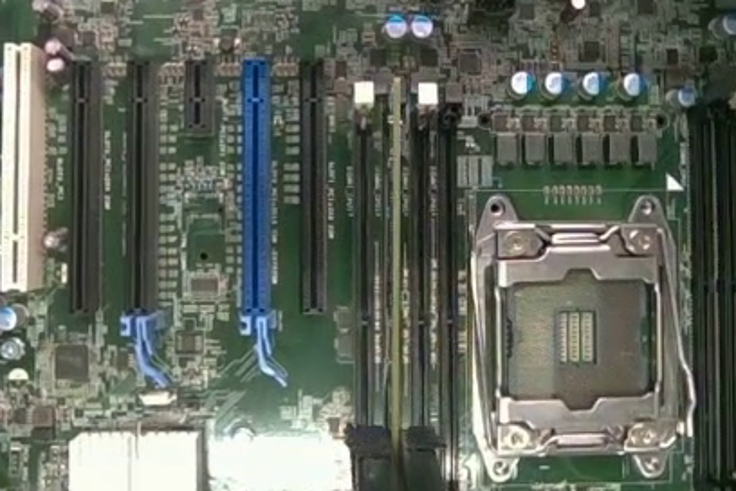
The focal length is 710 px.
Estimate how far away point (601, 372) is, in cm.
25.8
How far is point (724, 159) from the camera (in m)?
0.261
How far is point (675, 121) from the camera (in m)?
0.265
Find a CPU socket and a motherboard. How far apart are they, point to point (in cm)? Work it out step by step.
CPU socket: pixel (574, 343), depth ≈ 25.8 cm
Motherboard: pixel (278, 203), depth ≈ 25.9 cm
Offset in the image plane ≈ 11.9 cm
Depth offset = 25.9 − 25.8 = 0.1 cm
Distance = √(offset in the image plane² + depth offset²) = √(11.9² + 0.1²) = 11.9 cm
